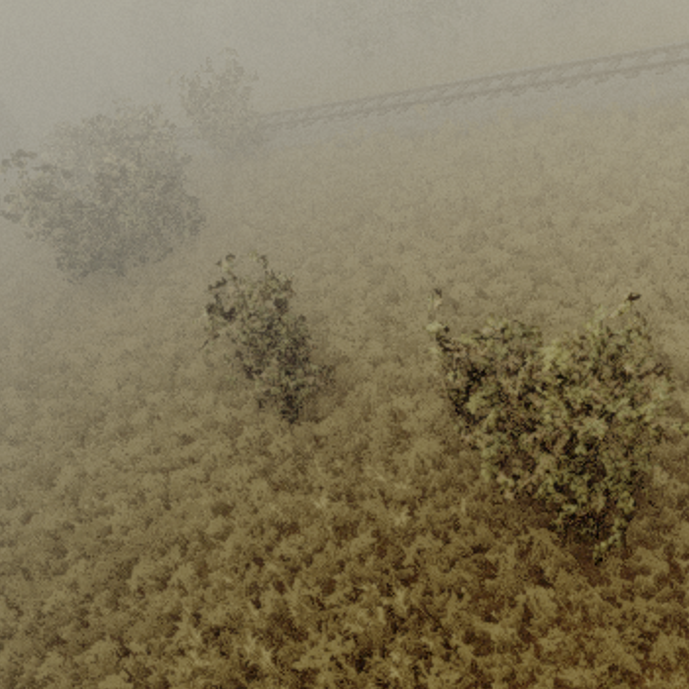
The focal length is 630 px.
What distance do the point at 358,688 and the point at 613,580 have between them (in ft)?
12.6

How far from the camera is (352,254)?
1909cm

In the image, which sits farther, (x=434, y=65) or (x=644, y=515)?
(x=434, y=65)

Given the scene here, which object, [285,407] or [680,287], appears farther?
[285,407]

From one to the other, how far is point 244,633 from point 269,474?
3.61m

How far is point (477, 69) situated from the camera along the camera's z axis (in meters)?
29.9

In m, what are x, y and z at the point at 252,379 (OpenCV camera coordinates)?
(-1.88, 0.84, 13.85)

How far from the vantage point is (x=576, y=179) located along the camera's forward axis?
56.7 ft

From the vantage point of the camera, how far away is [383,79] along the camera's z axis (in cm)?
3376

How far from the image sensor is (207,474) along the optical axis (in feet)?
44.6

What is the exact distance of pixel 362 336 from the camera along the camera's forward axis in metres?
15.3

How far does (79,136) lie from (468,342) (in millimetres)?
28784

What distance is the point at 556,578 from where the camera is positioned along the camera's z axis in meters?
7.96

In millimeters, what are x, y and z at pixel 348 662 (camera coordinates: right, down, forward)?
(64, 4476, 8419)

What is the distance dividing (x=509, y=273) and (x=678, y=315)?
14.1 feet

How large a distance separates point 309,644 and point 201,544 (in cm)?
352

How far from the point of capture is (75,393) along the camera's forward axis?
18.1 meters

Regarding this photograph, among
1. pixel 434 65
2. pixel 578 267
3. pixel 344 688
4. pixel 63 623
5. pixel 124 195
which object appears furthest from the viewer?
pixel 434 65

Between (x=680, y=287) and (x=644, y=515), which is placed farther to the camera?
(x=680, y=287)

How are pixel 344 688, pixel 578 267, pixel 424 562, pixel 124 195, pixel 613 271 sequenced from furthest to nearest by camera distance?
pixel 124 195 → pixel 578 267 → pixel 613 271 → pixel 424 562 → pixel 344 688

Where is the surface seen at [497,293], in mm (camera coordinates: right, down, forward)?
(3588, -1123, 14368)

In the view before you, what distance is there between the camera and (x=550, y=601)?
7.74m

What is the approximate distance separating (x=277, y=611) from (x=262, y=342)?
5790 mm
